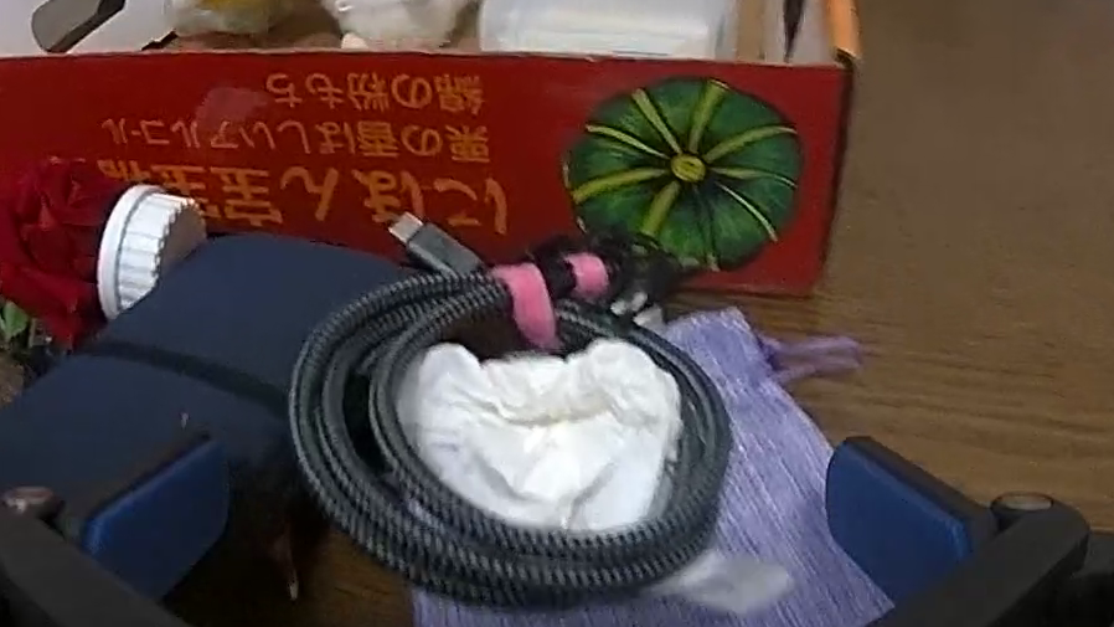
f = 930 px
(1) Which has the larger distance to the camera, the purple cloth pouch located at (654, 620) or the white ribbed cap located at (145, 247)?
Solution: white ribbed cap
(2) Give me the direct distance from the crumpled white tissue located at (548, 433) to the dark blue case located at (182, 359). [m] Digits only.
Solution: 0.079
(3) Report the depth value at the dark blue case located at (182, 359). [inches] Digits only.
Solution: 7.3
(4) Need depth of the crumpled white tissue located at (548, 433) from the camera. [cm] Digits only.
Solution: 17.7
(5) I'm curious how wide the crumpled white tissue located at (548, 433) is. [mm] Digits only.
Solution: 52
